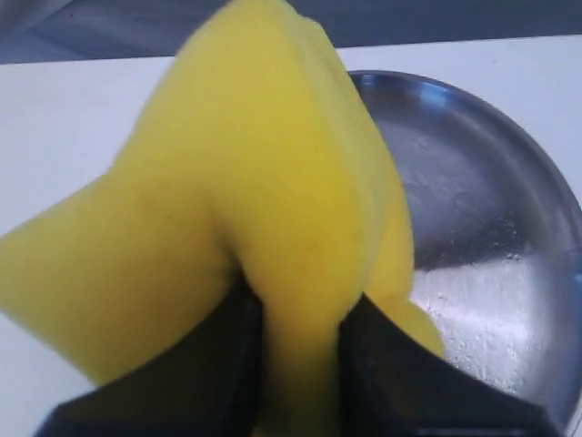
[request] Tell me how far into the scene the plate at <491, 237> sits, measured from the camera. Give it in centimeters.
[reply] about 24.5cm
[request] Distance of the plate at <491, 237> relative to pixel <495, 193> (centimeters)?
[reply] about 2.5cm
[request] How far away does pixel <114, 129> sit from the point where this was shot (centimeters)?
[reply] about 37.1cm
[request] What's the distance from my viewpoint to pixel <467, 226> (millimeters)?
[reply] about 251mm
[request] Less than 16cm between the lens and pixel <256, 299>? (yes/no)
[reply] yes
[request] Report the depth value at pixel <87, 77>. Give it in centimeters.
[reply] about 40.4cm
